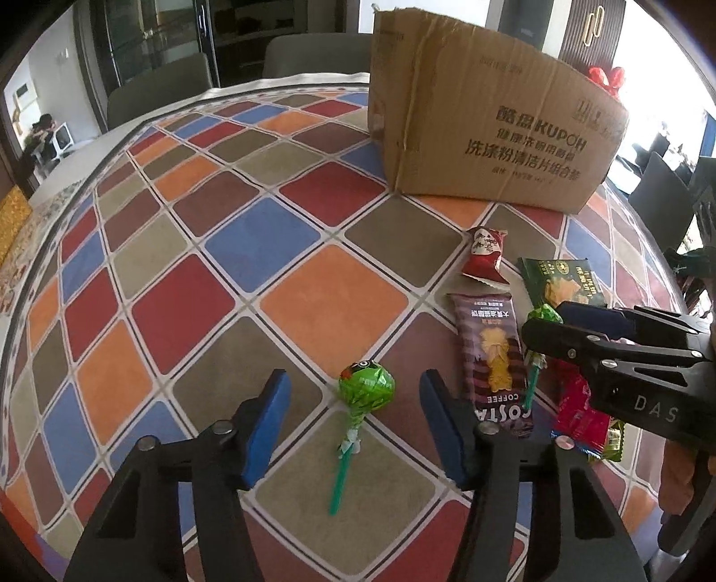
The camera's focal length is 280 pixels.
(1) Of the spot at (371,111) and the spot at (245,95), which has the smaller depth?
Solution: spot at (371,111)
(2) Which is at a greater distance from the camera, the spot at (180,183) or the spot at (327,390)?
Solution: spot at (180,183)
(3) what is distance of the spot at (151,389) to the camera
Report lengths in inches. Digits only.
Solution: 5.0
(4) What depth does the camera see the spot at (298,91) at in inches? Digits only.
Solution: 14.6
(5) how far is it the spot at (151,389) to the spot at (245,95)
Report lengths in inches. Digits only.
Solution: 20.5
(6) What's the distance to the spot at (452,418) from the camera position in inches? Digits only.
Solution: 3.1
